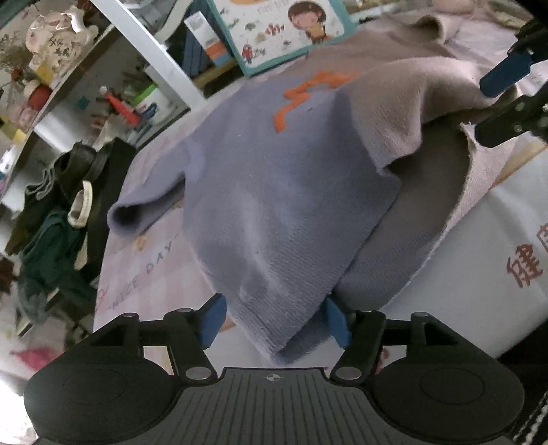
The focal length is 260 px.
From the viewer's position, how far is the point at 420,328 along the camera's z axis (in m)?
0.078

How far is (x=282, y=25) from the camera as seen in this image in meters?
0.367

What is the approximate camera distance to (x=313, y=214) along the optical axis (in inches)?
7.08

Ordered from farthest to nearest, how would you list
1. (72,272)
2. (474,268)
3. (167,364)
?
(72,272) > (167,364) > (474,268)

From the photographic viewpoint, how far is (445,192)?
0.464ft

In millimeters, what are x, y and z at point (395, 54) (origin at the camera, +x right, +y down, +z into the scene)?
(169, -255, 261)

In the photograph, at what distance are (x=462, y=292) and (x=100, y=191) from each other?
0.577 meters

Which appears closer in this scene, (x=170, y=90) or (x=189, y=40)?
(x=189, y=40)

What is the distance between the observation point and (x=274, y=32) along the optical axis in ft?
1.233

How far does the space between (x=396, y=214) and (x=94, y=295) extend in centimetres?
52.4

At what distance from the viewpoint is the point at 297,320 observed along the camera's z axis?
143 millimetres

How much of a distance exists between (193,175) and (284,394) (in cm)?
28.8

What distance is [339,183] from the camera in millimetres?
179

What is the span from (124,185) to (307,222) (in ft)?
1.526

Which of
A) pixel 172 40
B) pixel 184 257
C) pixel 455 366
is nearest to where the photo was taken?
pixel 455 366

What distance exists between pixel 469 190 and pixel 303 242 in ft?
0.383

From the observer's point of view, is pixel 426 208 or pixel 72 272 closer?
pixel 426 208

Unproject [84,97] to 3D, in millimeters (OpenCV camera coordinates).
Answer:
(-654, -481, 597)

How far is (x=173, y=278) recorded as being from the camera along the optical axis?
0.823 feet

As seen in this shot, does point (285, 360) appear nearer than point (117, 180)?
Yes

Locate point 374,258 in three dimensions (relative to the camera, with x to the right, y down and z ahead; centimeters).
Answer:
(6.1, 1.3, 14.8)

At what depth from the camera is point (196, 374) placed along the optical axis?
0.190ft

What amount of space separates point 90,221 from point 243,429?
52.2cm
